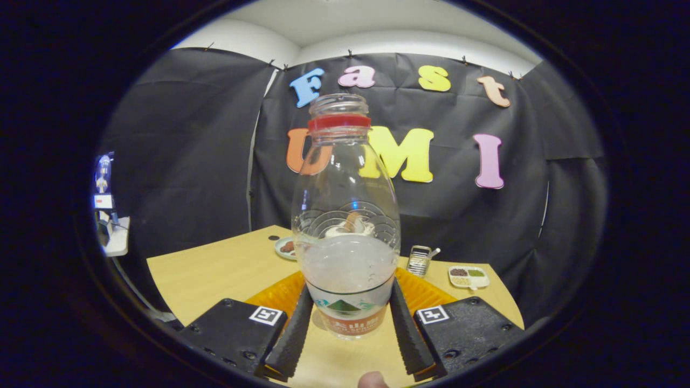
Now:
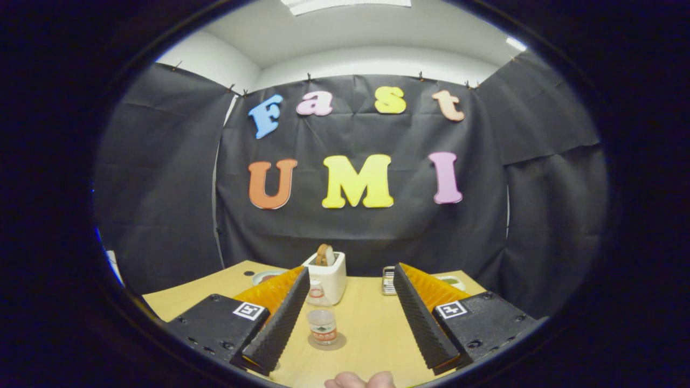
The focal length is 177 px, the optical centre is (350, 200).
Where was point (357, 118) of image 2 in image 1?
[400, 93]
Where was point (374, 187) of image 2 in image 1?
[414, 160]
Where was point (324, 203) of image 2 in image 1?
[361, 173]
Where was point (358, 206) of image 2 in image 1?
[396, 177]
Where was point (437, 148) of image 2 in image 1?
[483, 130]
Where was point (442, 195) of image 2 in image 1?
[484, 179]
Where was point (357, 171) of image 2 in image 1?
[397, 143]
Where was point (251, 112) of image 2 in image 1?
[292, 83]
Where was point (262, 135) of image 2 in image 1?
[303, 104]
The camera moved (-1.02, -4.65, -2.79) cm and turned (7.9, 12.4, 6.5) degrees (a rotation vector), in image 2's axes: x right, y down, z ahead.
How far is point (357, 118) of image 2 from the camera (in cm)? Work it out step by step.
In image 1: (400, 93)
Lens distortion: too large to triangulate
Depth: about 90.9 cm
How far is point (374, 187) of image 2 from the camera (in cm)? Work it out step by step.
In image 1: (414, 160)
Lens distortion: too large to triangulate
Depth: about 83.2 cm
